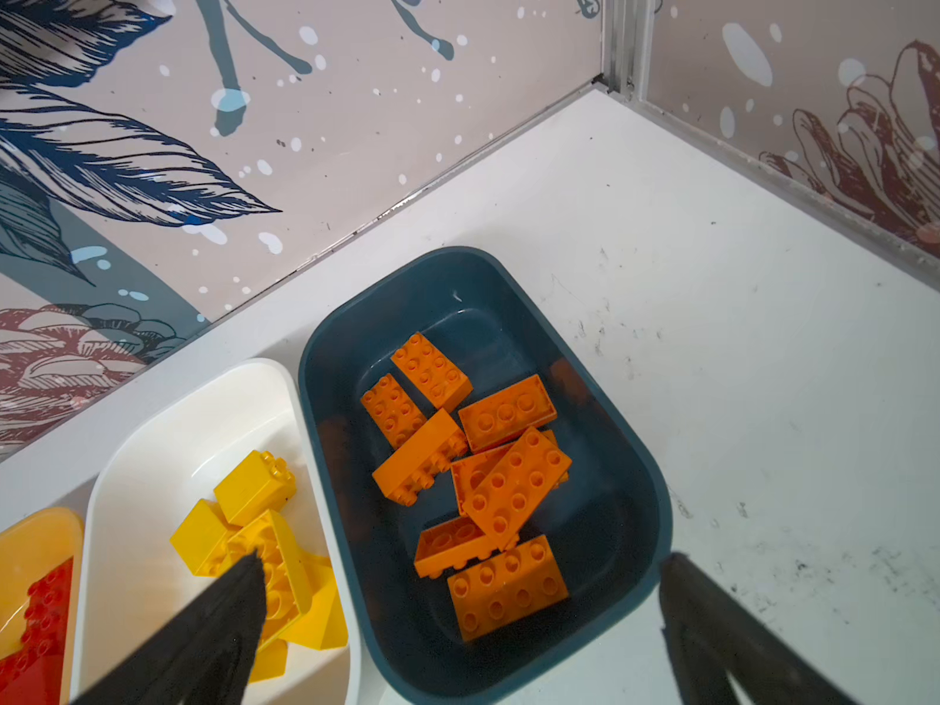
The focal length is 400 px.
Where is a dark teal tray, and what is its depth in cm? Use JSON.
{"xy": [454, 297], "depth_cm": 33.1}
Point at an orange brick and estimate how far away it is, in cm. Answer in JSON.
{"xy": [513, 586], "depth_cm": 22.3}
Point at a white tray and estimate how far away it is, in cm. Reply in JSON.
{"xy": [242, 415], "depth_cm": 32.6}
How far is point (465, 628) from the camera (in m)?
0.218
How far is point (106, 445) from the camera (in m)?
0.392
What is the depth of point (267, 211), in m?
0.424
